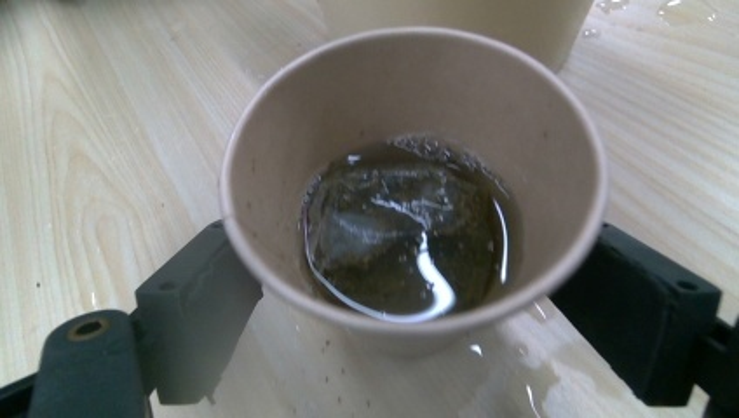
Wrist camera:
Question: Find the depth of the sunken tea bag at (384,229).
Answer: ~9.5 centimeters.

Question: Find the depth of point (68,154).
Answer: ~20.3 centimeters.

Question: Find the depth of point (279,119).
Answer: ~9.5 centimeters.

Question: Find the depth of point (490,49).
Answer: ~7.6 centimeters.

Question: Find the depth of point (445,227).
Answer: ~9.4 centimeters.

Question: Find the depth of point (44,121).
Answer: ~21.9 centimeters.

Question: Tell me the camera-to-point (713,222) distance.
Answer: ~14.5 centimeters.

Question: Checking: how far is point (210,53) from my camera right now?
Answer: ~23.5 centimeters.

